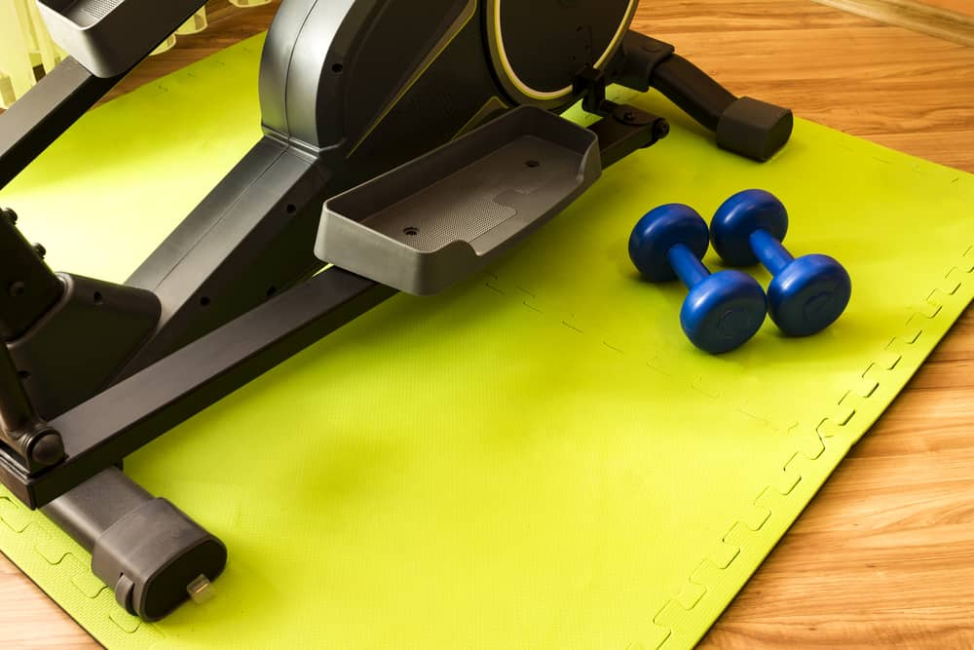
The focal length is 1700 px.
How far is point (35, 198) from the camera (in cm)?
202.9
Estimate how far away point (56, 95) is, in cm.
161.8
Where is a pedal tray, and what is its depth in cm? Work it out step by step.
Pixel: (461, 202)
Opposite edges: (324, 260), (597, 139)
Size in the image = sqrt((597 - 324)^2 + (260 - 139)^2) = 299 px
Real size ≈ 31.9 cm
Depth = focal length * real size / size in the image = 1700 * 31.9 / 299 = 181.4 cm
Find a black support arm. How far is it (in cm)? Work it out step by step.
Pixel: (704, 98)
Opposite edges: (622, 48), (782, 145)
Size in the image = sqrt((782 - 622)^2 + (145 - 48)^2) = 187 px
Real size ≈ 23.6 cm
Depth = focal length * real size / size in the image = 1700 * 23.6 / 187 = 214.5 cm
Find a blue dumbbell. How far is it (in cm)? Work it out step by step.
Pixel: (794, 278)
Opposite edges: (726, 202), (833, 321)
Size in the image = sqrt((833 - 726)^2 + (321 - 202)^2) = 160 px
Real size ≈ 17.0 cm
Depth = focal length * real size / size in the image = 1700 * 17.0 / 160 = 180.6 cm
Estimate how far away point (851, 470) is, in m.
1.693
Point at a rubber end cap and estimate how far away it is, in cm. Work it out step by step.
Pixel: (754, 129)
Opposite edges: (717, 131), (793, 127)
Size in the image = sqrt((793 - 717)^2 + (131 - 127)^2) = 76 px
Real size ≈ 9.4 cm
Depth = focal length * real size / size in the image = 1700 * 9.4 / 76 = 210.3 cm
